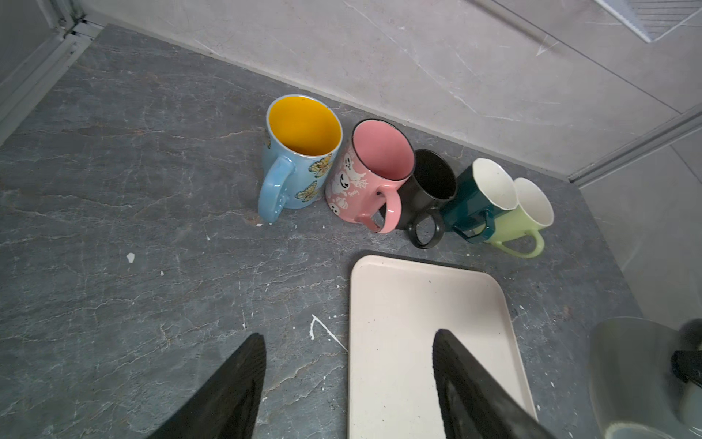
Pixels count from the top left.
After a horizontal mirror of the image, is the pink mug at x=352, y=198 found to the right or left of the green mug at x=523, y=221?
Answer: right
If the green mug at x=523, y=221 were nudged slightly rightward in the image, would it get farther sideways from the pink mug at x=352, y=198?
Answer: yes
